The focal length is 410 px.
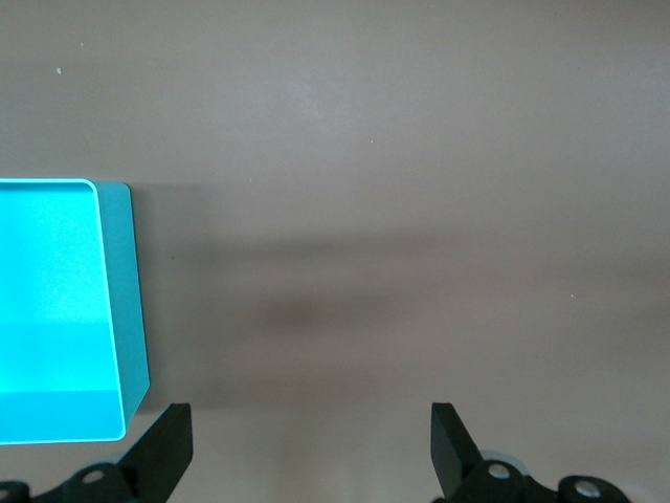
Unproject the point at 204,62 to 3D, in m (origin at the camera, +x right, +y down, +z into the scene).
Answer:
(-0.166, -0.240, 0.500)

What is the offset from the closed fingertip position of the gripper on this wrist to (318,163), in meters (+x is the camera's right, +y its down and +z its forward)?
(-0.015, -0.184, 0.372)

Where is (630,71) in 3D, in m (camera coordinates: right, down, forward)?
(0.384, -0.242, 0.528)

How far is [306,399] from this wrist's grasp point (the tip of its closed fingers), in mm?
482

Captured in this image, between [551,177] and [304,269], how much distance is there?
14.34 inches

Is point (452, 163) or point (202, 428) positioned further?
point (202, 428)

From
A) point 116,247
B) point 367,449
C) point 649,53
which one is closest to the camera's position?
point 116,247

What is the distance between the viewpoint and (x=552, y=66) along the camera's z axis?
521mm

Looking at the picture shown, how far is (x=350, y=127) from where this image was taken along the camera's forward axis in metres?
0.527

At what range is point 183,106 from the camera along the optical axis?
1.676 ft

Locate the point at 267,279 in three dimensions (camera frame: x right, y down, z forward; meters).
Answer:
(-0.099, 0.033, 0.570)

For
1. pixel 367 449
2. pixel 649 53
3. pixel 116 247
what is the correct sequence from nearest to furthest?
pixel 116 247 → pixel 649 53 → pixel 367 449

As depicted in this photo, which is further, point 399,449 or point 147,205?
point 399,449

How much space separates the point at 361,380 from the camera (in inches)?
24.19

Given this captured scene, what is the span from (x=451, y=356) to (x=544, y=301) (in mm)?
160

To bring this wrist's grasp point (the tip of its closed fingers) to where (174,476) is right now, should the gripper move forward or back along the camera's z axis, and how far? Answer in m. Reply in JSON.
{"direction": "back", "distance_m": 0.031}

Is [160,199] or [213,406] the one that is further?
[213,406]

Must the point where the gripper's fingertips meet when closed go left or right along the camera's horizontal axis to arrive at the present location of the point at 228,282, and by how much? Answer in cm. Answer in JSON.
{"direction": "left", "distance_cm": 14.3}

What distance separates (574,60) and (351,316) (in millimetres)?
451

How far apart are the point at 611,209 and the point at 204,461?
719 millimetres

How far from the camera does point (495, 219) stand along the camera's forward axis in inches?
22.25

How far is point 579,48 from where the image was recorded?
1.700ft

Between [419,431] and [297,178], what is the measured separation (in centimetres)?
43.4

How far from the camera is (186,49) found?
49.6cm

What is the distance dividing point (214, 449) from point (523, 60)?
0.712 meters

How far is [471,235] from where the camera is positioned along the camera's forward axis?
56.9 cm

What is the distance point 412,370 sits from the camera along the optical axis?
0.615 meters
